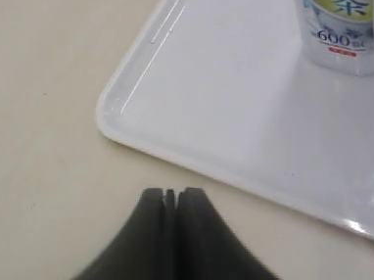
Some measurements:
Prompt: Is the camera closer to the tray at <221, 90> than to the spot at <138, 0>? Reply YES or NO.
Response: YES

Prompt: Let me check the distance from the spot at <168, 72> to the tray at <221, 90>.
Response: 4.6 centimetres

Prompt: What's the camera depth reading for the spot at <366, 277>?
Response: 25.1 centimetres

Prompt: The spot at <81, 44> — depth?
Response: 40.2 centimetres

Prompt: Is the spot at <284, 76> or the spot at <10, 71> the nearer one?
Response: the spot at <284, 76>

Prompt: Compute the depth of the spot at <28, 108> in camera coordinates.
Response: 38.6 centimetres

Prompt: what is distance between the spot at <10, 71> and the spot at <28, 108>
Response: 5.2 centimetres

